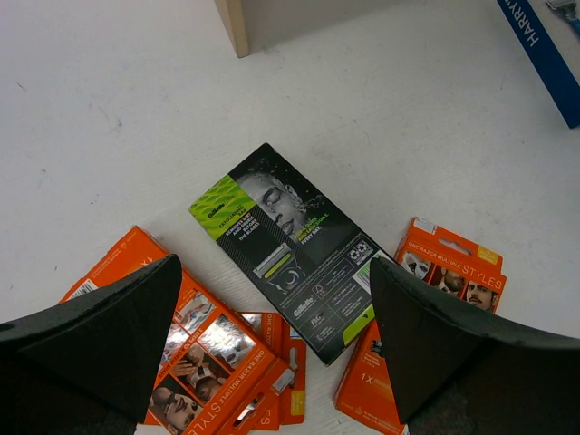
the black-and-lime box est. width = 9.4 centimeters
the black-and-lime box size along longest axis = 17.7 centimeters
